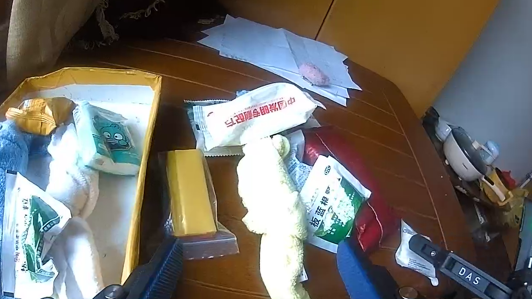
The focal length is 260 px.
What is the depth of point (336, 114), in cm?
41.1
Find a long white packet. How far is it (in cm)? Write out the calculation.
Pixel: (260, 115)
Endpoints: (201, 131), (310, 97)
Size in pixels = sqrt((310 - 201)^2 + (131 - 97)^2) = 114 px
Physical size: about 11.3 cm
Distance from the camera = focal length * physical size / size in pixels = 260 * 11.3 / 114 = 25.8 cm
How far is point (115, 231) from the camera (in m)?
0.179
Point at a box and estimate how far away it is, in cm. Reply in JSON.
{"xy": [146, 149], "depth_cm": 18.4}
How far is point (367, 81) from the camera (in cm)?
57.9
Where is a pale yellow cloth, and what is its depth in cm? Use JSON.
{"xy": [276, 212], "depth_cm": 19.8}
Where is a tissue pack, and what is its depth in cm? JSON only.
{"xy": [108, 140], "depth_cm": 19.4}
